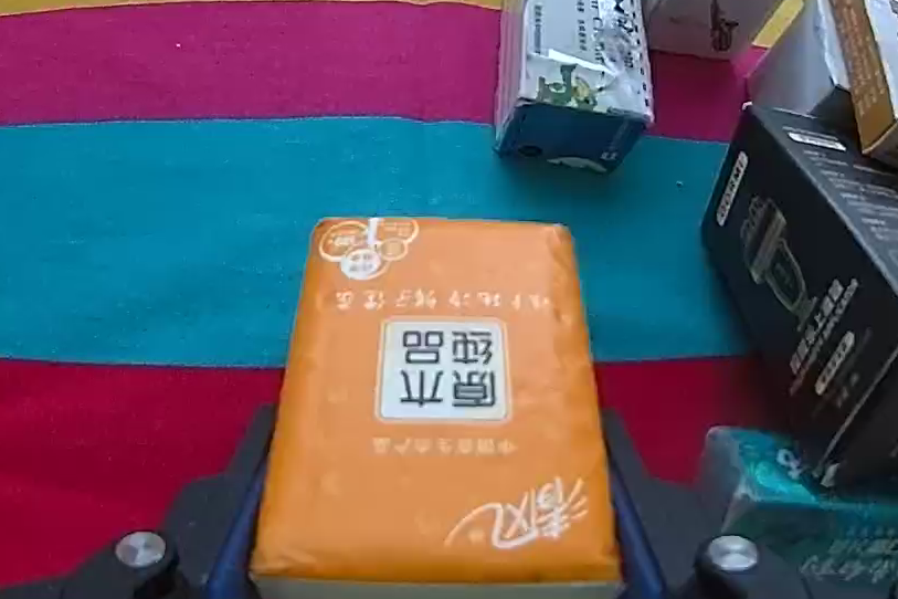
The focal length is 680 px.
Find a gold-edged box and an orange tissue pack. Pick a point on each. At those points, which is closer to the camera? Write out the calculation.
Gold-edged box: pixel (889, 53), depth ≈ 13.0 cm
Orange tissue pack: pixel (430, 396), depth ≈ 10.0 cm
Comparison: 10.0 < 13.0
Closer: orange tissue pack
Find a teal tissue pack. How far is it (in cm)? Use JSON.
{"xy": [859, 514], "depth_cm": 10.4}
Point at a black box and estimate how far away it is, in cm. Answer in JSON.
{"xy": [859, 308], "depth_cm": 10.2}
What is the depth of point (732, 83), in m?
0.199
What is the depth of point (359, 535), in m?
0.084
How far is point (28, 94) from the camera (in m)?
0.160
